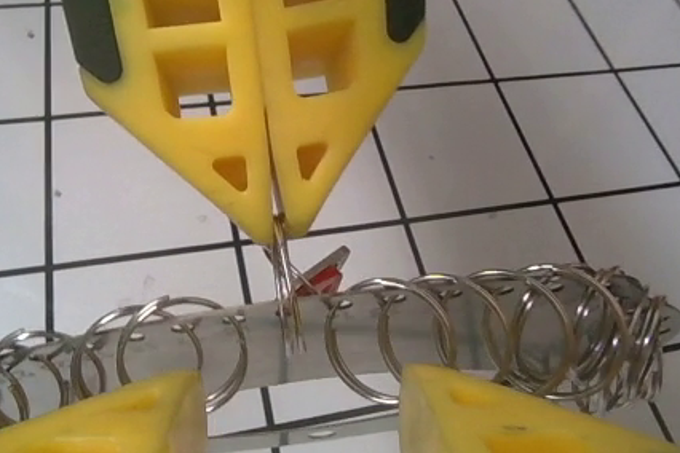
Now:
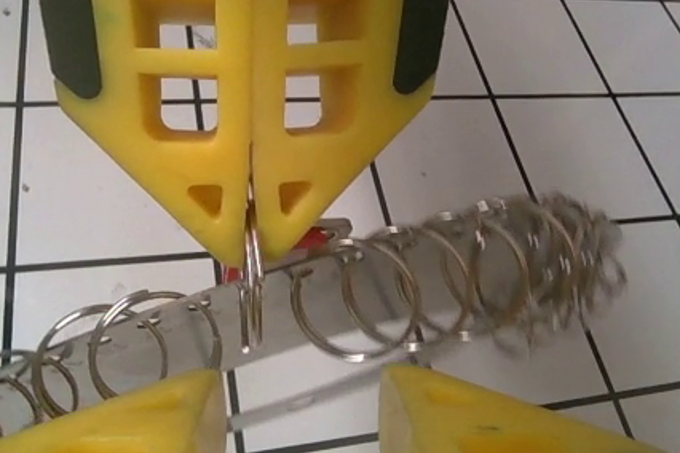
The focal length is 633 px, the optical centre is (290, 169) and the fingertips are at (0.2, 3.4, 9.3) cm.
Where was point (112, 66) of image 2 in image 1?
[129, 48]
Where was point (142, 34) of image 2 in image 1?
[154, 16]
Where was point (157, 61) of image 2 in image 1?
[169, 39]
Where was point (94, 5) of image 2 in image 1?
out of view
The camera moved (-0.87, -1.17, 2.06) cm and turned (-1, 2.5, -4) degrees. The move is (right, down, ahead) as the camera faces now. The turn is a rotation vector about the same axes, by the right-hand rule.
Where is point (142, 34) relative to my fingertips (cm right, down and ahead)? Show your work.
In image 1: (154, 16)
Lens distortion: small
With the camera's turn undone = (154, 16) rotated by (1, -2.5, 4) degrees = (136, -8)
Shift in y = -8 − 34 = -42 px
Pixels from centre = -8 − 169 = -177 px
Depth = (focal length × move down − pixels from centre × move ahead) ÷ shift = (633 × (-1.17) − (-177) × 2.06) ÷ (-42) = (-740.61 − (-364.62)) ÷ (-42) = -375.99 ÷ (-42) = 9.0 cm
Right of the camera = (x − centre x) × depth ÷ focal length = (142 − 290) × 9.0 ÷ 633 = -2.1 cm
Down from the camera = (y − centre y) × depth ÷ focal length = (34 − 169) × 9.0 ÷ 633 = -1.9 cm
From the fingertips = (right, down, depth) − fingertips = (-2.1, -1.9, 9.0) − (0.2, 3.4, 9.3) = (-2.3, -5.3, -0.3) cm
Between the fingers? no
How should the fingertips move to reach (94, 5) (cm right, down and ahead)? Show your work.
In image 1: out of view, so can't triangulate
Estimated depth ≈ 7.7 cm
Right of the camera = (x − centre x) × depth ÷ focal length = (94 − 290) × 7.7 ÷ 633 = -2.4 cm
Down from the camera = (y − centre y) × depth ÷ focal length = (5 − 169) × 7.7 ÷ 633 = -2.0 cm
From the fingertips = (right, down, depth) − fingertips = (-2.4, -2.0, 7.7) − (0.2, 3.4, 9.3) = (-2.6, -5.4, -1.6) cm
Between the fingers? no
